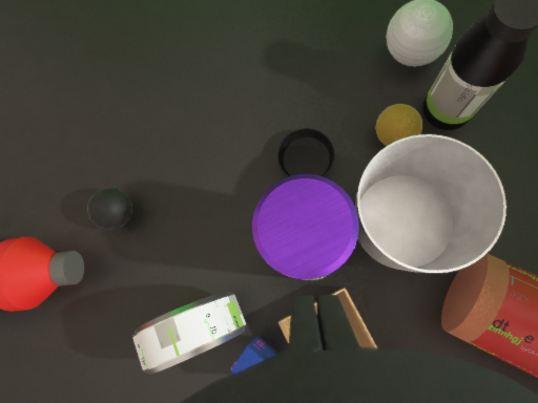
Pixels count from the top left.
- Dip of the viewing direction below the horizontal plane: 76°
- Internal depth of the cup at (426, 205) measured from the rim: 84 millimeters
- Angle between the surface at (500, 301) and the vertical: 89°
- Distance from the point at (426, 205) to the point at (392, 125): 79 millimeters
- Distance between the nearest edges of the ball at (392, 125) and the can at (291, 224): 79 millimeters
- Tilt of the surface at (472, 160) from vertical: 2°
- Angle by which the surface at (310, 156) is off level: 0°
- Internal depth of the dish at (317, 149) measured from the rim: 11 millimeters
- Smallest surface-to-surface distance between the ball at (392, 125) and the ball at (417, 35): 41 millimeters
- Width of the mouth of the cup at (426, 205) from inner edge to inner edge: 93 millimeters
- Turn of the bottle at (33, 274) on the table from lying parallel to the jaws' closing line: 4°
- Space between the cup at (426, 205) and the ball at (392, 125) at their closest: 18 millimeters
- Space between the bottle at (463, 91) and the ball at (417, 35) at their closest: 17 millimeters
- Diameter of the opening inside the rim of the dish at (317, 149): 51 millimeters
